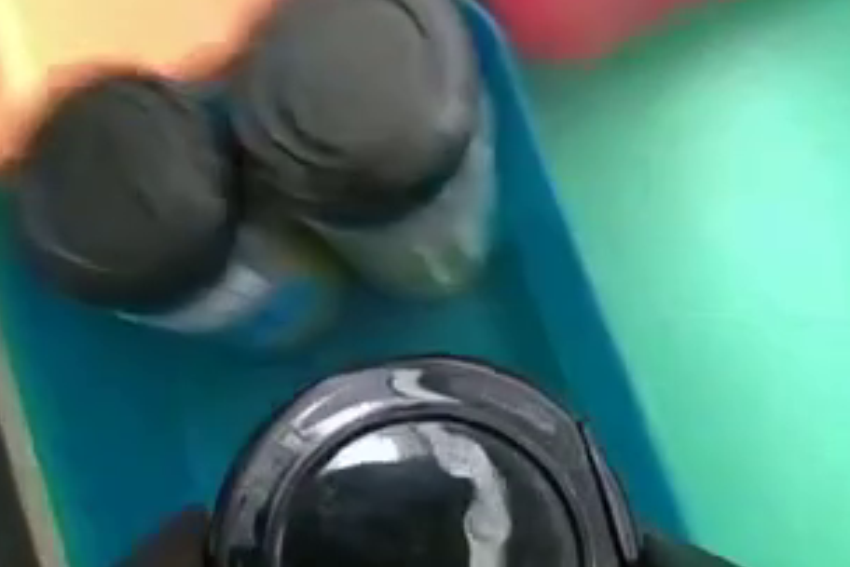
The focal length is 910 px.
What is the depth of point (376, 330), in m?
0.252
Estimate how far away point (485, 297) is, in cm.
24.5
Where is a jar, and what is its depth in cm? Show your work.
Pixel: (138, 244)
Opposite edges: (85, 301), (232, 181)
Size in the image = √((232 - 85)² + (301 - 181)²) = 190 px
Actual size ≈ 3.7 cm
Distance = focal length × actual size / size in the image = 910 × 3.7 / 190 = 17.7 cm
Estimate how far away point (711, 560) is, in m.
0.091
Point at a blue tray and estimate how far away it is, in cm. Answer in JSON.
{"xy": [143, 400], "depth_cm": 26.5}
